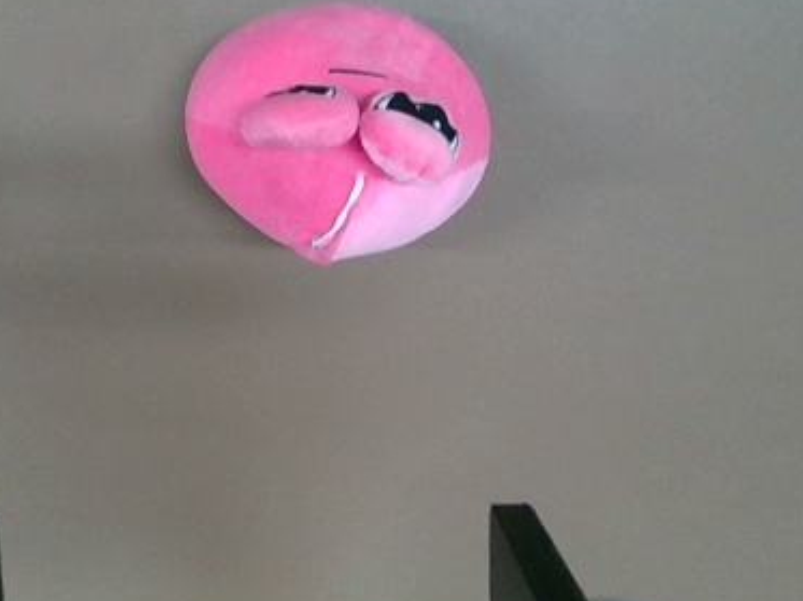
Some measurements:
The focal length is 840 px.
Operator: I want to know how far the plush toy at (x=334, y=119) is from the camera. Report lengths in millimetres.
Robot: Roughly 420 mm
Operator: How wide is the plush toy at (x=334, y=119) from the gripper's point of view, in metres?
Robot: Roughly 0.18 m
